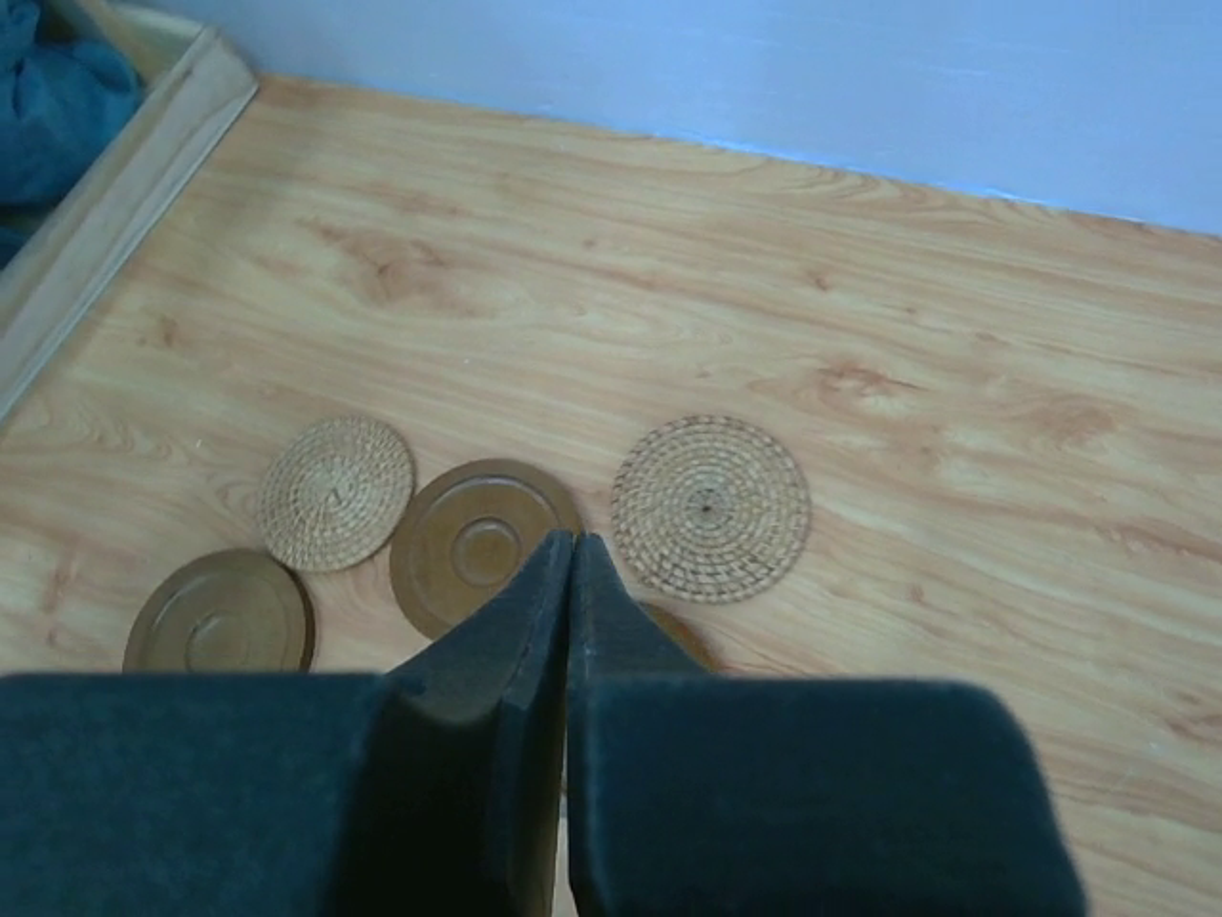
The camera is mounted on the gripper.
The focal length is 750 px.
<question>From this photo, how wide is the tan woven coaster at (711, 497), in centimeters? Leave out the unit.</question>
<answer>10.6</answer>
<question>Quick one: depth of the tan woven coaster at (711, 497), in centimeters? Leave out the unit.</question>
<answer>40.8</answer>
